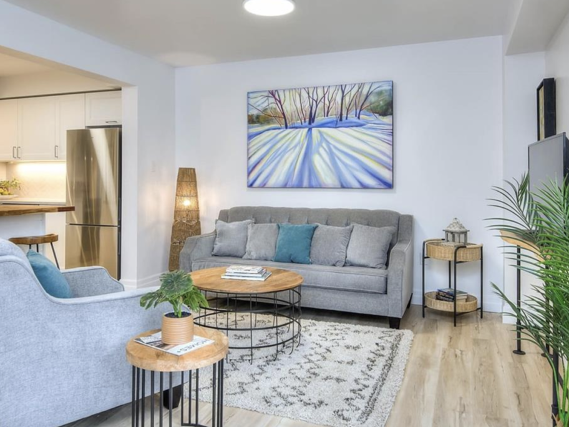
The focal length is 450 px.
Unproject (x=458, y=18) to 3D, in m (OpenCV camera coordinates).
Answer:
(1.43, -1.60, 3.78)

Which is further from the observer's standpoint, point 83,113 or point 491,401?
point 83,113

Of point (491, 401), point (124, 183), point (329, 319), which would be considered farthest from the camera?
point (124, 183)

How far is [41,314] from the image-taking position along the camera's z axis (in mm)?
1822

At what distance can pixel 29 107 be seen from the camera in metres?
5.86

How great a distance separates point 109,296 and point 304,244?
2363mm

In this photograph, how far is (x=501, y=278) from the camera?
424 centimetres

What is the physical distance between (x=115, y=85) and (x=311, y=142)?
2.16m

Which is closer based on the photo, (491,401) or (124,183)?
(491,401)

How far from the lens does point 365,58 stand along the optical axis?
4.62m

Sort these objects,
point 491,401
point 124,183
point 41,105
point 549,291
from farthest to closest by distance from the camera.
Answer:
point 41,105 > point 124,183 > point 491,401 > point 549,291

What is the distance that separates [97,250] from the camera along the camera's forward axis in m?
4.94

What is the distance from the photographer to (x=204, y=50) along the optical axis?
4661 millimetres

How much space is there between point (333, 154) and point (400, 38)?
125cm

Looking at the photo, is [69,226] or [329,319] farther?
[69,226]

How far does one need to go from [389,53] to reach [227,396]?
11.8 ft

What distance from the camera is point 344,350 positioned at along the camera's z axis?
10.3 ft

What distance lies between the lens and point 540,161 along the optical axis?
2.65 m

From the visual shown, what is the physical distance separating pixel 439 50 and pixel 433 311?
97.0 inches

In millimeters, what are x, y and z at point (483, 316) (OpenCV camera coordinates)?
(1774, 920, 4099)

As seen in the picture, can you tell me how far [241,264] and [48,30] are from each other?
8.46 feet

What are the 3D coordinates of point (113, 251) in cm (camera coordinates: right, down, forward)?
(-187, 42, 489)

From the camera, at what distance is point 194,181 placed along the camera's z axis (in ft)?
16.9
